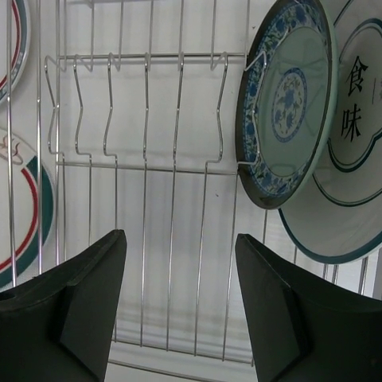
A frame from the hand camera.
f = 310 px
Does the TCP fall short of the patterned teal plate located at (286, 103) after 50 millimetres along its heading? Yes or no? yes
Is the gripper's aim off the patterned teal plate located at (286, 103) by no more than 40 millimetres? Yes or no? no
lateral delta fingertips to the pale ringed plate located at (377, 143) 108 millimetres right
